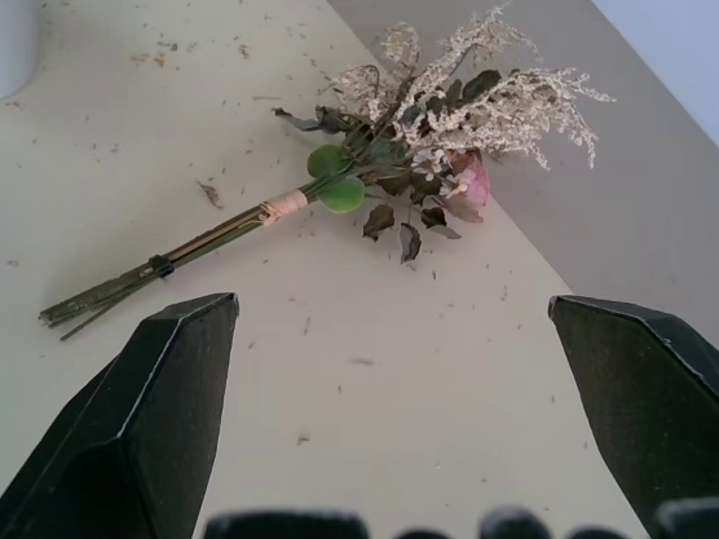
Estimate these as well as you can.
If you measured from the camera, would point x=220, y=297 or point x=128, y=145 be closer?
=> Point x=220, y=297
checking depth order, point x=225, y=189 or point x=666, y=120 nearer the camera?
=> Point x=225, y=189
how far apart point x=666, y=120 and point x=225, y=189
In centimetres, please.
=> About 58.3 centimetres
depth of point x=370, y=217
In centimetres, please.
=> About 31.4 centimetres
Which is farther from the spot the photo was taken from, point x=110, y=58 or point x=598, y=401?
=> Point x=110, y=58
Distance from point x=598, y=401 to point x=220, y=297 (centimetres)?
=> About 7.0 centimetres
